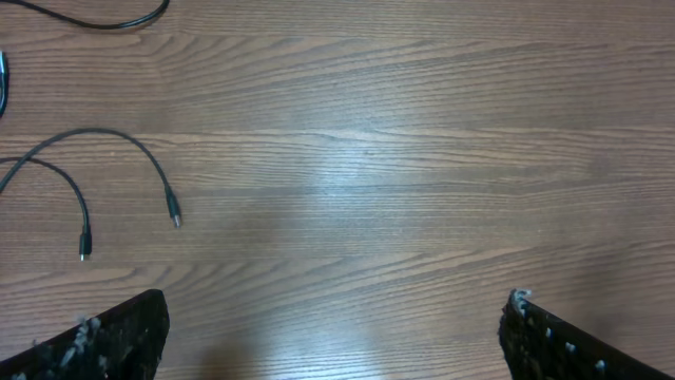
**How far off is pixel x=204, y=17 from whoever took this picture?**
Judging by eye, pixel x=204, y=17 is 42.8 centimetres from the camera.

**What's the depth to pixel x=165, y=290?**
The camera depth at pixel x=165, y=290 is 41.2 centimetres.

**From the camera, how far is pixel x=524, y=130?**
The distance from the camera to pixel x=524, y=130 comes out to 47.0 centimetres.

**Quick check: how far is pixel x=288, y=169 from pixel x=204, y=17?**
As the crow flies, pixel x=288, y=169 to pixel x=204, y=17 is 21.9 centimetres.

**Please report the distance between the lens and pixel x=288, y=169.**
Along the camera's viewing axis, pixel x=288, y=169 is 43.3 centimetres out.

